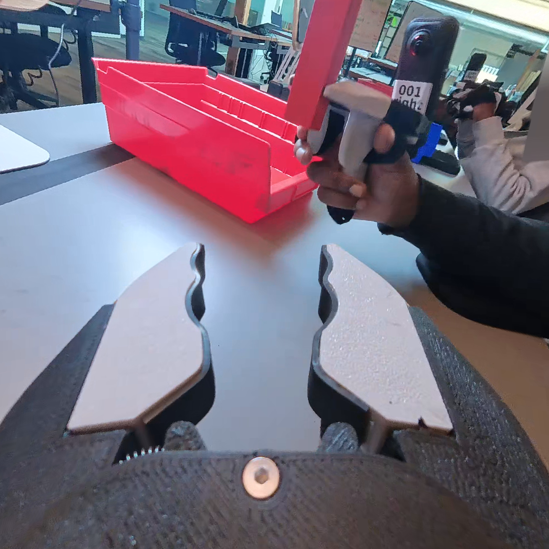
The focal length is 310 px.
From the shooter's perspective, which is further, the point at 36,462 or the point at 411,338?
the point at 411,338

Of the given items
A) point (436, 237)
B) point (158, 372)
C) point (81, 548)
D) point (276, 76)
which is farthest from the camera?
point (276, 76)

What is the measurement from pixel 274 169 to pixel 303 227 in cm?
17.0

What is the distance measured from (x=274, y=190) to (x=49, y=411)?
31.2 cm

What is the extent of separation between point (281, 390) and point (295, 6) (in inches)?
41.48

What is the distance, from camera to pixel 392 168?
0.988 feet

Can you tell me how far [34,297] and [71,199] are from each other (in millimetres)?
143

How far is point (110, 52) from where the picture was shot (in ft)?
12.987

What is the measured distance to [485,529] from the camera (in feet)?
0.155

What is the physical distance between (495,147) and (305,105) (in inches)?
32.96

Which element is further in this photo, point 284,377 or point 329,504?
point 284,377

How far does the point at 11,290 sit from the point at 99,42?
5597 mm

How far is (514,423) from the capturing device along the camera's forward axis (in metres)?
0.065

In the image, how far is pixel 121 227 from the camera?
305mm

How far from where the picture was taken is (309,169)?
30.9 cm

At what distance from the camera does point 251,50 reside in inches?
142.41

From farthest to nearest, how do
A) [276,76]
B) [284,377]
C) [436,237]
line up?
1. [276,76]
2. [436,237]
3. [284,377]

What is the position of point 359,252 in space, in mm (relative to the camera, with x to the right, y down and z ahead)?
(109, -30, 400)

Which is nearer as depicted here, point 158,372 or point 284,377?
point 158,372

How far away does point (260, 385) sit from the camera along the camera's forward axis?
0.721ft

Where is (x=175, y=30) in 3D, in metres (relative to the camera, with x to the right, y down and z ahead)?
(-1.002, -2.468, 2.994)

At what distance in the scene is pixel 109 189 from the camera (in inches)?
13.74

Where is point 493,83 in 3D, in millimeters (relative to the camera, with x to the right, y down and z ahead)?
(1412, -1244, 2010)
